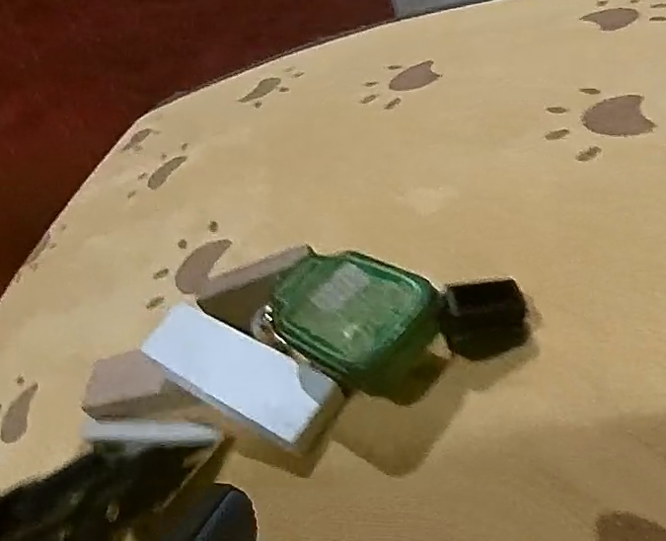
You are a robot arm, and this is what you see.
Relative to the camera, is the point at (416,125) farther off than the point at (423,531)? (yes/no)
Yes
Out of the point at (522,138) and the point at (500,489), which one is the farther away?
point at (522,138)
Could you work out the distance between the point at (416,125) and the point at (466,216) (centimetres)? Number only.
10.6
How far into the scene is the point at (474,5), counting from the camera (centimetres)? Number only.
48.4
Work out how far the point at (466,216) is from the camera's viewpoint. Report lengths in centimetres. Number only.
27.8
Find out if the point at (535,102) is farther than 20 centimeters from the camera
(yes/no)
Yes
